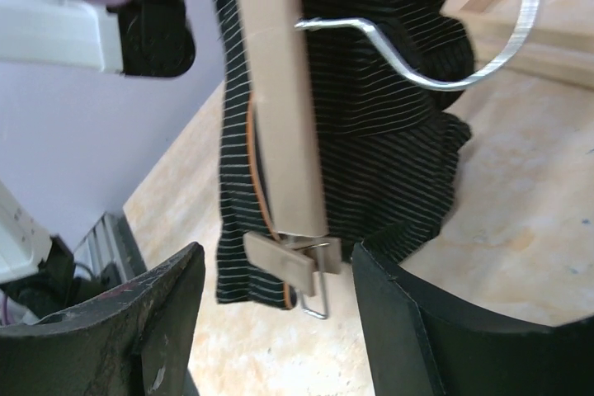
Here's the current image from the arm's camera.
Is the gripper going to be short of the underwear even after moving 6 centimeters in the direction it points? Yes.
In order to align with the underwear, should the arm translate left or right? right
